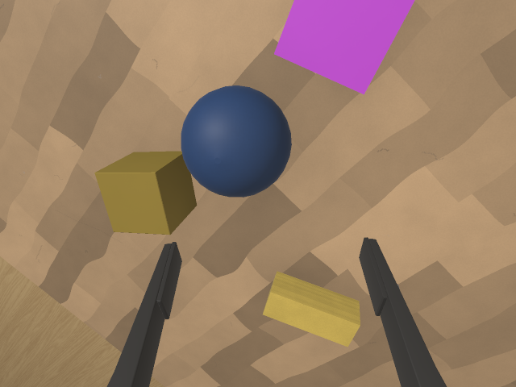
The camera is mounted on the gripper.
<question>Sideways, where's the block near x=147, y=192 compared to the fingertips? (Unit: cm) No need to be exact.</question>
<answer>Left by 8 cm</answer>
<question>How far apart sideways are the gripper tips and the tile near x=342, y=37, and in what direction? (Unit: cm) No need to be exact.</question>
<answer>Right by 4 cm</answer>
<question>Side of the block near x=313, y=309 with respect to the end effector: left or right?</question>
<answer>Right</answer>
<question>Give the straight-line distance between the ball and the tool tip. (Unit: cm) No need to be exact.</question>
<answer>6 cm</answer>
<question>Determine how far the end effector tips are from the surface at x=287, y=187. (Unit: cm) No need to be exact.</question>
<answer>10 cm</answer>
